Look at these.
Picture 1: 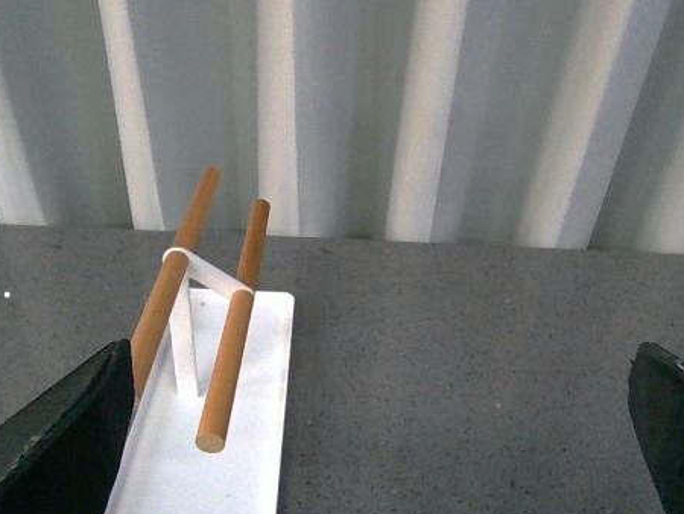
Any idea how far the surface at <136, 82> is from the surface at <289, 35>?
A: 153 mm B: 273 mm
A
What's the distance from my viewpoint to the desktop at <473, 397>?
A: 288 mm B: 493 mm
B
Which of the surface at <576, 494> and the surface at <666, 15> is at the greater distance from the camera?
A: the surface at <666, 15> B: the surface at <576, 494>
A
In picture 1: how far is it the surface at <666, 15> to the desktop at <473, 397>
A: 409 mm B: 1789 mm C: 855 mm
A
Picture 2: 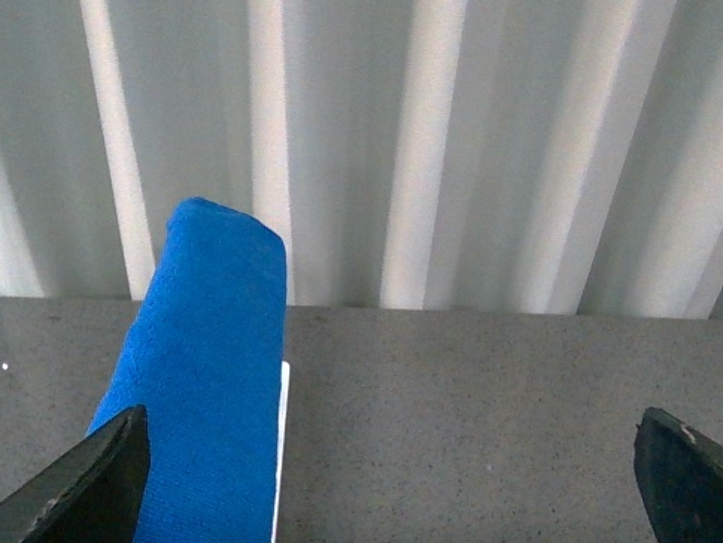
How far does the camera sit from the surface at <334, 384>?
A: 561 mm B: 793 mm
A
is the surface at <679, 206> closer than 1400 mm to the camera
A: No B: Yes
B
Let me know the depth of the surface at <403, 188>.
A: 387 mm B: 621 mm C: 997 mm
B
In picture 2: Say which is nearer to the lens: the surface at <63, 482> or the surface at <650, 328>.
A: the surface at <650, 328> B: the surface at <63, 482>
B
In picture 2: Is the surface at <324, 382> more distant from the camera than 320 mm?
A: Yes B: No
A
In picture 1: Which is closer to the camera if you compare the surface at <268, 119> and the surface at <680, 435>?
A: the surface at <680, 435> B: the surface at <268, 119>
A
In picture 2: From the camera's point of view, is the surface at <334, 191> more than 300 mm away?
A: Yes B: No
A
